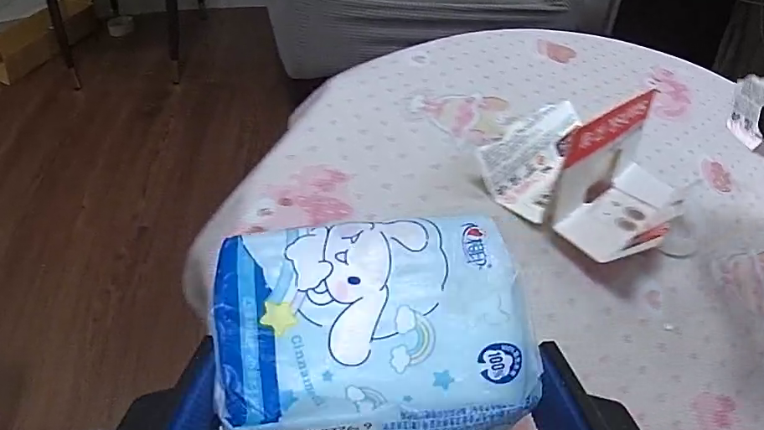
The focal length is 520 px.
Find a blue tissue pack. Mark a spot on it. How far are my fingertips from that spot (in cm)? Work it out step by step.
Where the fingertips would meet: pixel (376, 347), depth ≈ 13.1 cm
Blue tissue pack: pixel (356, 337), depth ≈ 11.3 cm
Ahead = object depth − fingertip depth = 11.3 − 13.1 = -1.8 cm
Right of the fingertips ≈ -0.4 cm
Down from the fingertips ≈ -0.7 cm
Distance = √(ahead² + right² + down²) = √((-1.8)² + (-0.4)² + (-0.7)²) = 2.0 cm
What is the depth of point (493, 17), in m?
1.007
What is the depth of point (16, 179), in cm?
94.1
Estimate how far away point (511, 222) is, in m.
0.220
